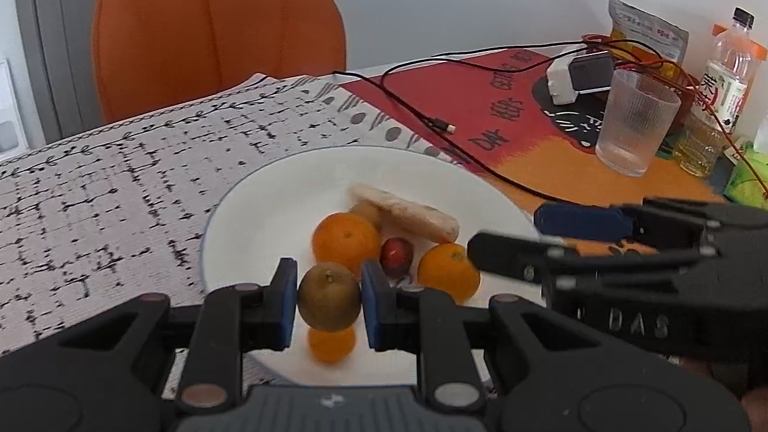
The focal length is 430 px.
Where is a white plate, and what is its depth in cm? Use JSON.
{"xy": [266, 218], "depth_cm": 27.7}
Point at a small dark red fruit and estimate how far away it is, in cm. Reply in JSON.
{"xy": [398, 249], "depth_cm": 25.3}
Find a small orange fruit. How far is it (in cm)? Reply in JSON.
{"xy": [446, 267], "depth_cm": 23.1}
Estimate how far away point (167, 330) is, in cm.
8.6
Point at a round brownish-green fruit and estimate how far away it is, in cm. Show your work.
Pixel: (327, 293)
Endpoints: (329, 262), (329, 331)
Apparent span = 331 − 262 = 69 px
Actual span ≈ 2.2 cm
Depth = focal length × actual span / apparent span = 430 × 2.2 / 69 = 13.7 cm
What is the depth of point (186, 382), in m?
0.062
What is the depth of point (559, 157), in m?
0.423
